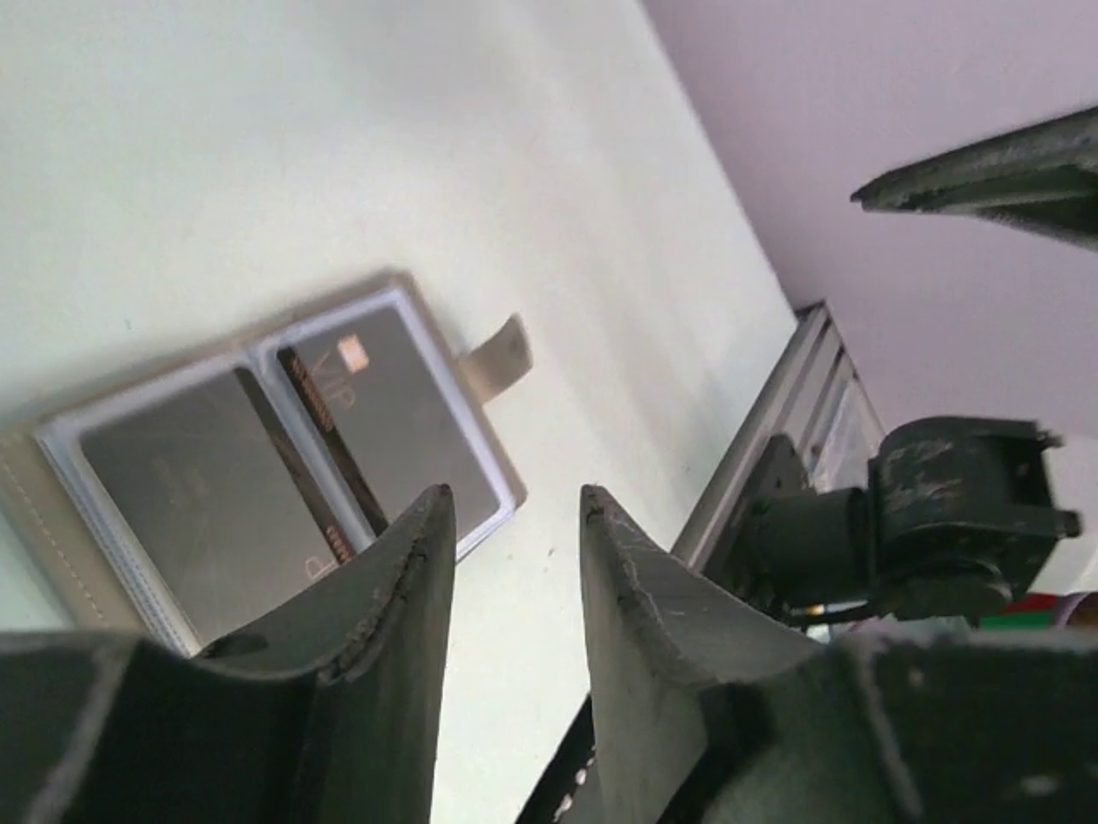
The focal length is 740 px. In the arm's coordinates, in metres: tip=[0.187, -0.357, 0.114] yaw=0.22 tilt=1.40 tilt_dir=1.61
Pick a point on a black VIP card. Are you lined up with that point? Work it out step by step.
Black VIP card: at (199, 467)
Spot straight below the gripper: (277, 578)
Gap right in the image ≈ -0.027 m
Gap up in the image ≈ 0.027 m
Image right, in the arm's axes = (cos(yaw), sin(yaw)) = (cos(0.22), sin(0.22)) = (0.976, 0.218)
Image up, in the arm's axes = (-sin(yaw), cos(yaw)) = (-0.218, 0.976)
Move = gap right × image right + gap up × image up = -0.027 × (0.976, 0.218) + 0.027 × (-0.218, 0.976) = (-0.032, 0.020) m
Target = tip + move = (0.187, -0.357) + (-0.032, 0.020) = (0.155, -0.337) m
Distance to move = √((-0.032)² + 0.020²) = 0.038 m
Lined up (within 0.02 m)? 0.038 ≥ 0.02, so no
